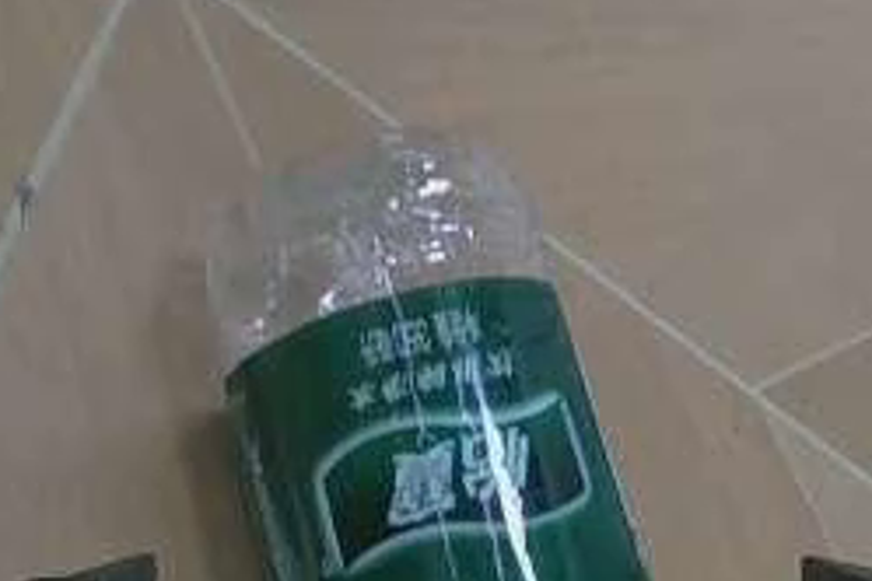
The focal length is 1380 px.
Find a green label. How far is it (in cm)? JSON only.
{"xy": [425, 467], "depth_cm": 21.4}
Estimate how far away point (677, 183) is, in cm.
40.0
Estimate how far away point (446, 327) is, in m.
0.223
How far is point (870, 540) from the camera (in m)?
0.388
